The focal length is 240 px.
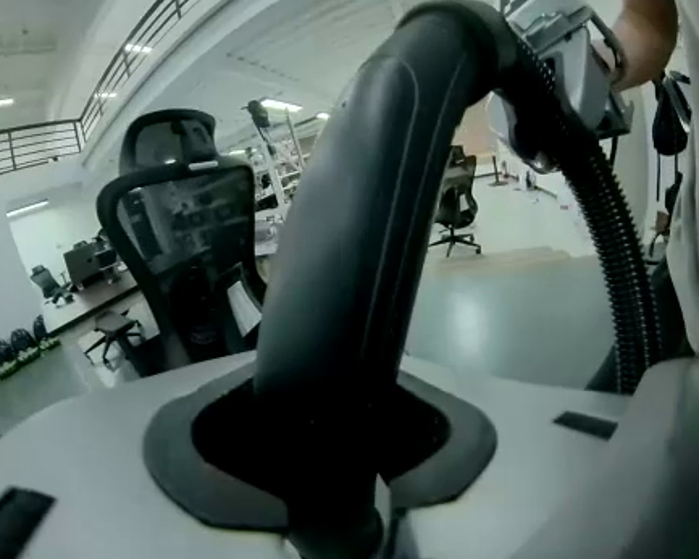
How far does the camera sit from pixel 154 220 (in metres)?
0.47

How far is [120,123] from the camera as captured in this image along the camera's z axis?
215.1cm

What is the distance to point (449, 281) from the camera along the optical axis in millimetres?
1843

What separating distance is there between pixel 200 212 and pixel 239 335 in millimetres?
388

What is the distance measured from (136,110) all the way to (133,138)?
3.29 metres

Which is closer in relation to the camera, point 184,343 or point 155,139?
point 155,139

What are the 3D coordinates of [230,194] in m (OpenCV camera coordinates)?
(-0.360, -0.250, 0.649)

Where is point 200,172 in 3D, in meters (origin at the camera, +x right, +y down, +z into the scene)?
(-0.391, -0.275, 0.528)

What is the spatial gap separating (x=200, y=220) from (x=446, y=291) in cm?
158.6

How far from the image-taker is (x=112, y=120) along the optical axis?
213.2 centimetres

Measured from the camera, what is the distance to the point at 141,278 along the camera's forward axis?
19.61 inches

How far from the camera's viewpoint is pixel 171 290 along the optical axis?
559mm

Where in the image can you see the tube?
(355, 309)

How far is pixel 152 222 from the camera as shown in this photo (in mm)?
464

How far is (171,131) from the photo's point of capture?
454 mm

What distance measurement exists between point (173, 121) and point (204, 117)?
102 millimetres
